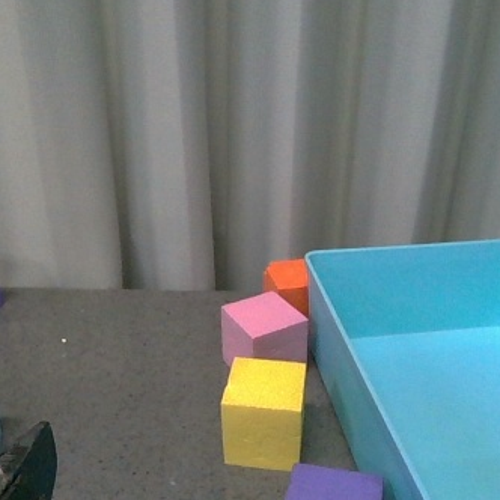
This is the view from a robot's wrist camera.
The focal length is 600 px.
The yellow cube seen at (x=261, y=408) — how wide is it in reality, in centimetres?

5.9 centimeters.

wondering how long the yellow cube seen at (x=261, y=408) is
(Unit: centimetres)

8.3 centimeters.

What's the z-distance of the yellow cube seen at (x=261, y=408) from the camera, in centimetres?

43.9 centimeters.

